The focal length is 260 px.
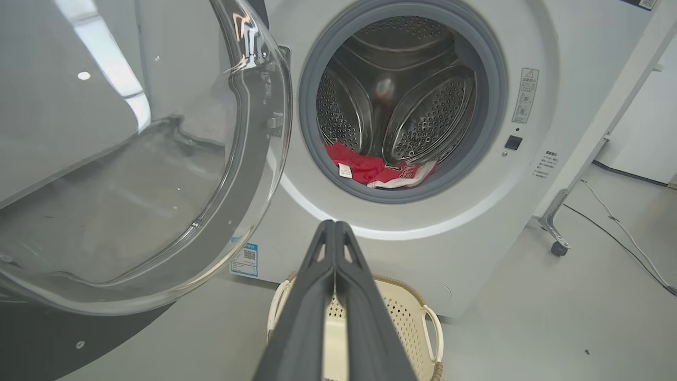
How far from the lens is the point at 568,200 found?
4.494 ft

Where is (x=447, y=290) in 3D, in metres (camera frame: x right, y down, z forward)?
(0.213, 0.206, 0.514)

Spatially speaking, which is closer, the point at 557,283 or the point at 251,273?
the point at 251,273

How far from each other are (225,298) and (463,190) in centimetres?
50.5

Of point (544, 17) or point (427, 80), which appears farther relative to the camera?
point (427, 80)

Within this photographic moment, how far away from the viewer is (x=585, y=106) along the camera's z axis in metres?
0.35

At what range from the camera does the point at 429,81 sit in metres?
0.57

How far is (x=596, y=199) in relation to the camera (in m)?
1.47

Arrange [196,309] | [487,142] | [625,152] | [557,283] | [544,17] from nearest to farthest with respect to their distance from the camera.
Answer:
[544,17] → [487,142] → [196,309] → [557,283] → [625,152]

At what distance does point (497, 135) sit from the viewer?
393 mm

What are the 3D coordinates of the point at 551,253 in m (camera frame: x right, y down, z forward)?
(0.770, 0.242, 0.928)

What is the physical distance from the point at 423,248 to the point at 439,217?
0.07m

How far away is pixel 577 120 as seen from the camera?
0.36 metres

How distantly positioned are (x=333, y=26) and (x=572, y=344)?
0.87m

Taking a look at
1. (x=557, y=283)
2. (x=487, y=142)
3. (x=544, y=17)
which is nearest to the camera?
(x=544, y=17)

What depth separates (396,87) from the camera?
598mm

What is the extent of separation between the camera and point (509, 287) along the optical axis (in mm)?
733

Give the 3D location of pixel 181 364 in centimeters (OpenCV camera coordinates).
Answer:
(-26.2, 29.2, 41.3)

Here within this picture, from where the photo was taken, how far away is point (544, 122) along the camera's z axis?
0.37m

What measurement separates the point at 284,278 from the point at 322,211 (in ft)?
0.62

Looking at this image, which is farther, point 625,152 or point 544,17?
point 625,152

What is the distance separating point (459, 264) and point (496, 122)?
25.8cm

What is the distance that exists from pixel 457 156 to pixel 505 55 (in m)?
0.16
